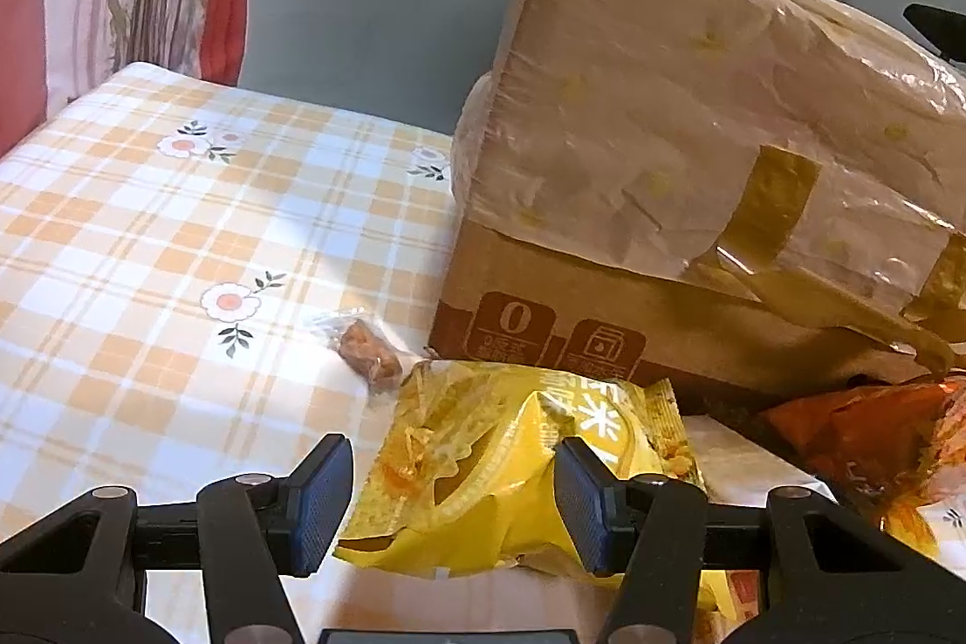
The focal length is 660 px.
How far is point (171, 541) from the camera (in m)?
0.087
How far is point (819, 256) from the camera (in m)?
0.249
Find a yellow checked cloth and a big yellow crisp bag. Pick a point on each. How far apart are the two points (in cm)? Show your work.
Yellow checked cloth: pixel (103, 316), depth ≈ 28.7 cm
Big yellow crisp bag: pixel (456, 494), depth ≈ 18.8 cm
Offset in the image plane ≈ 17.8 cm
Depth offset = 28.7 − 18.8 = 9.9 cm
Distance = √(offset in the image plane² + depth offset²) = √(17.8² + 9.9²) = 20.4 cm
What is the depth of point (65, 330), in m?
0.273
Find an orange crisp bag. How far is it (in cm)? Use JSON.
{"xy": [907, 446], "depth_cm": 21.9}
